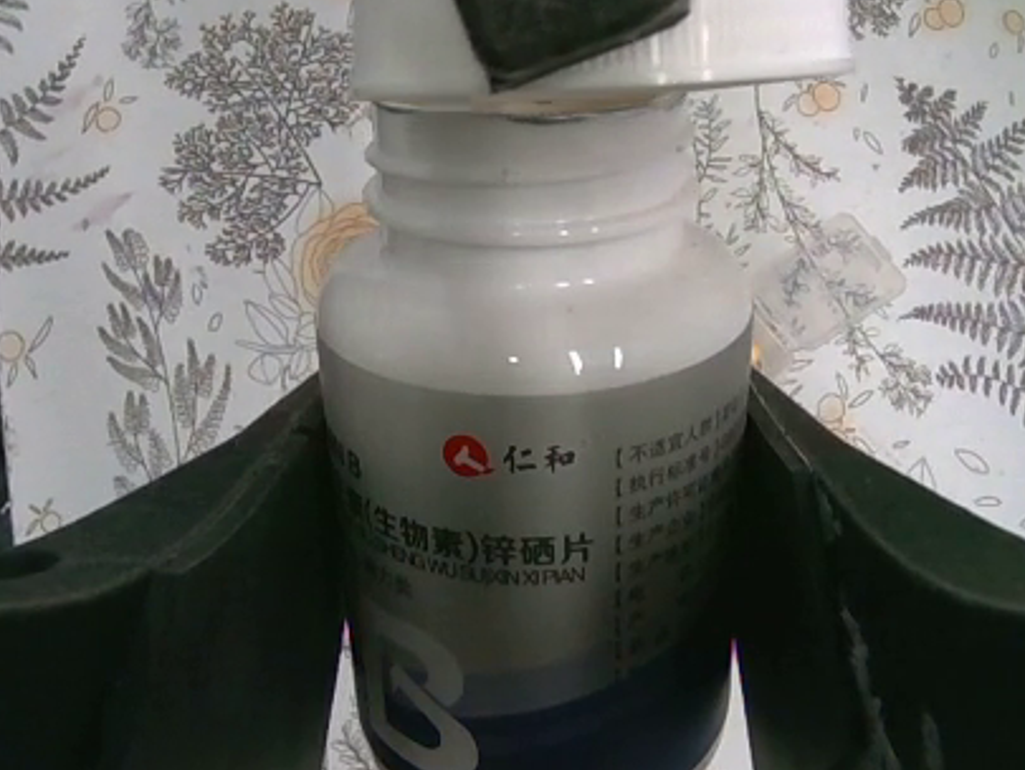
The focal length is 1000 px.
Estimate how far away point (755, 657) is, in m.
0.119
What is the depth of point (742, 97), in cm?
33.3
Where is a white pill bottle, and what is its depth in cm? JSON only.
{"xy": [537, 320], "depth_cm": 9.5}
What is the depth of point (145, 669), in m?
0.066
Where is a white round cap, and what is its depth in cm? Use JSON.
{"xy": [768, 21], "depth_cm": 7.9}
